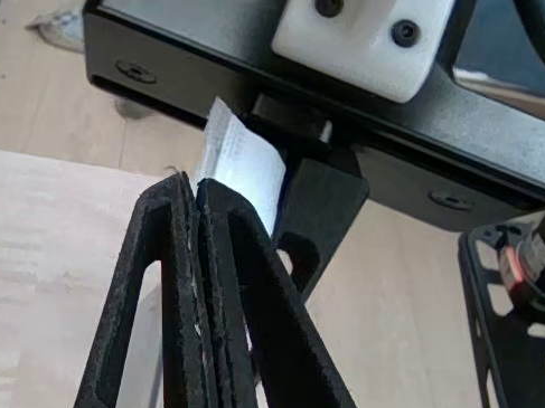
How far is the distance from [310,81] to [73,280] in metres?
0.207

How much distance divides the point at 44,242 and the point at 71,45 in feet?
4.947

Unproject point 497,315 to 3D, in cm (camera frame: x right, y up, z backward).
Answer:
(18.0, -9.3, -64.1)

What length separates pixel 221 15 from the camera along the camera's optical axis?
16.9 cm

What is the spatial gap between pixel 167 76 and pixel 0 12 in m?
1.786

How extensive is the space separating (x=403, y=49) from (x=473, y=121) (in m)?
0.028

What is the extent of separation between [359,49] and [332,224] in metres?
0.042

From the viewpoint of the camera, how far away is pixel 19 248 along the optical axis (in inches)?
13.33

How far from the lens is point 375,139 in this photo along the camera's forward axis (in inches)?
6.85

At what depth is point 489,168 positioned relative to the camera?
0.576 feet

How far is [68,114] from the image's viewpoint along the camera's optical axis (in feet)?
5.198

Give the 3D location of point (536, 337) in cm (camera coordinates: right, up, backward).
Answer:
(20.8, -10.8, -63.4)

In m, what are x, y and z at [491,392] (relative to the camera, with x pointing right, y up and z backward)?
(0.166, -0.147, -0.601)

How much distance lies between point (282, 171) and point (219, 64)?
0.029m

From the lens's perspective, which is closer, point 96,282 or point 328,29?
point 328,29

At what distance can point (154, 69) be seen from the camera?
0.178 metres

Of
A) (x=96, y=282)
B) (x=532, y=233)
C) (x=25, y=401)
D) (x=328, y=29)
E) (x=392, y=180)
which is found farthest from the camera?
(x=532, y=233)

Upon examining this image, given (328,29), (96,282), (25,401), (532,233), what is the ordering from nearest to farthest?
(328,29) → (25,401) → (96,282) → (532,233)

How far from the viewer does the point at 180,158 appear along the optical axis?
1.584 meters

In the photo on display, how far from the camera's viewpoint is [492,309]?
0.651m

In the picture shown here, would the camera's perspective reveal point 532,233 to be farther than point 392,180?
Yes

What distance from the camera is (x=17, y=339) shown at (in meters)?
0.305
